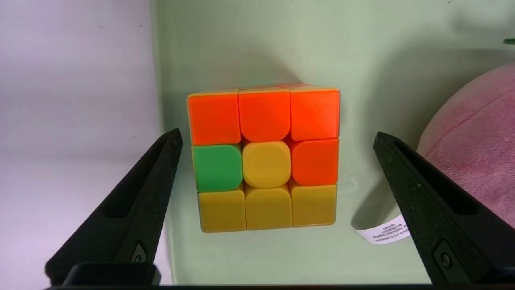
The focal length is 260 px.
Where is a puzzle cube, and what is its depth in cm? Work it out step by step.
Pixel: (266, 163)
Endpoints: (242, 166), (290, 163)
Apparent size = sqrt((290 - 242)**2 + (166 - 163)**2) = 48 px
Physical size ~ 1.9 cm
Distance from the camera = focal length * physical size / apparent size = 260 * 1.9 / 48 = 10.3 cm
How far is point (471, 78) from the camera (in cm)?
15.1
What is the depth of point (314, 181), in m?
0.102
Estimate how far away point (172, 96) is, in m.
0.147
